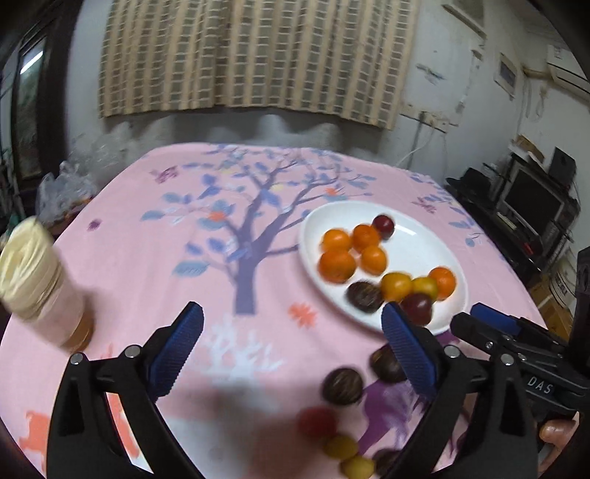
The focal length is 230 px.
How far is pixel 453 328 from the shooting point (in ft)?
0.422

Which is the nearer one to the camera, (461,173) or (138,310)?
(138,310)

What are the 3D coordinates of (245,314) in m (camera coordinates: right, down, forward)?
(-0.047, 0.073, 0.220)

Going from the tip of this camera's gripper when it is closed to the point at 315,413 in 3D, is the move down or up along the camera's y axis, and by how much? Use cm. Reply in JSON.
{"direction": "down", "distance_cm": 9.5}

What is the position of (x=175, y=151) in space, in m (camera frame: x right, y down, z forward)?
(-0.307, -0.239, 0.507)

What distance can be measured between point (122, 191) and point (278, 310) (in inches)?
14.83

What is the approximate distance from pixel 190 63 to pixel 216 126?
0.349 meters

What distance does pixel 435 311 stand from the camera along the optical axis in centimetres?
24.5

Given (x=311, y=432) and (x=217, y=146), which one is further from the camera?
(x=217, y=146)

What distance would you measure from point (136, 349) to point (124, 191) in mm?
411

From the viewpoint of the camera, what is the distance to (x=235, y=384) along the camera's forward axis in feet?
0.538

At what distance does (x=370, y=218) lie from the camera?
0.373 meters

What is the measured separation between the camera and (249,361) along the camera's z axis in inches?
7.21

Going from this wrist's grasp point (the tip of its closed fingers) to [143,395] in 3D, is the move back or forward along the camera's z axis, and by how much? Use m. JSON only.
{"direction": "back", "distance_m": 0.086}

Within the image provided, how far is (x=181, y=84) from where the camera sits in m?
0.656

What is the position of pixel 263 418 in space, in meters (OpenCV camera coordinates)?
(-0.024, 0.144, 0.144)

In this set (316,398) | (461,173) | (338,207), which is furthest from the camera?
(461,173)

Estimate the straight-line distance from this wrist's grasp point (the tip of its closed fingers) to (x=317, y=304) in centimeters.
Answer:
12.2

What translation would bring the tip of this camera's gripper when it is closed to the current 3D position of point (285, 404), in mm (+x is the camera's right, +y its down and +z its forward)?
(-5, 102, 26)

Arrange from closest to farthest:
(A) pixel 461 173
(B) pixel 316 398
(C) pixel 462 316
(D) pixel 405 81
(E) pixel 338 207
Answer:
(C) pixel 462 316 → (B) pixel 316 398 → (E) pixel 338 207 → (D) pixel 405 81 → (A) pixel 461 173

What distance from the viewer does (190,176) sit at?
1.369 ft

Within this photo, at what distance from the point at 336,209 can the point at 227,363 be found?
0.896 ft

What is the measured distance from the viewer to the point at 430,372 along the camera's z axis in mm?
58

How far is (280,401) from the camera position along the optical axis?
15.8cm

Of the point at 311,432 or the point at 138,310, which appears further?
the point at 138,310

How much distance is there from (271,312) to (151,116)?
1.123 m

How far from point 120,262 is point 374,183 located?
1.826 ft
